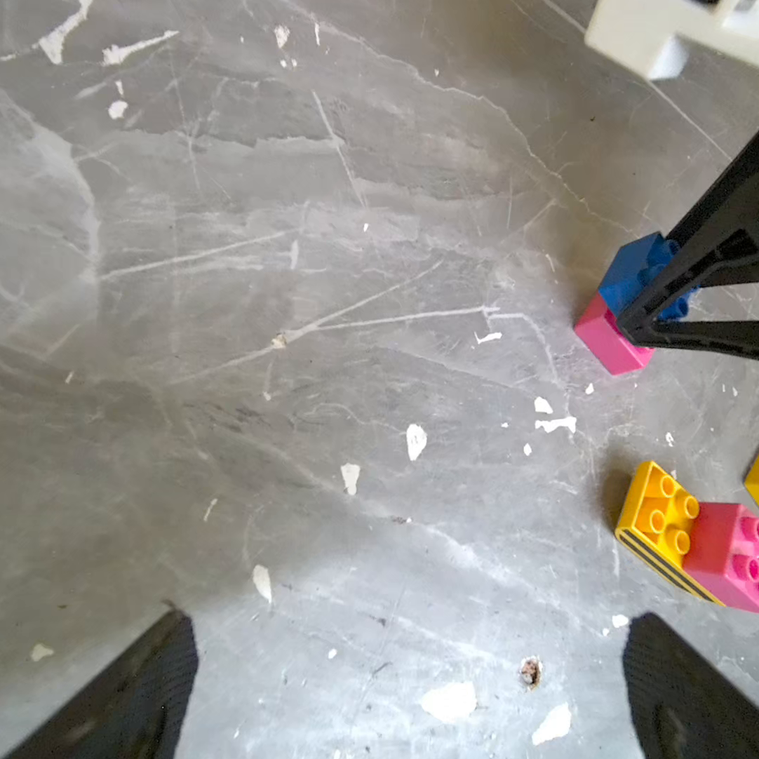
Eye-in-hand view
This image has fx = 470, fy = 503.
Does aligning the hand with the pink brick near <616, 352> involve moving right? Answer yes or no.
yes

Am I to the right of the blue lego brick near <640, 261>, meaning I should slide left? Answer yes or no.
no

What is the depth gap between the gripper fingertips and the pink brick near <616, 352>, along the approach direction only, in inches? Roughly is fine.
That'd be 5 in.

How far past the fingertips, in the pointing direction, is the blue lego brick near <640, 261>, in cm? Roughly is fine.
I'd say 14 cm.

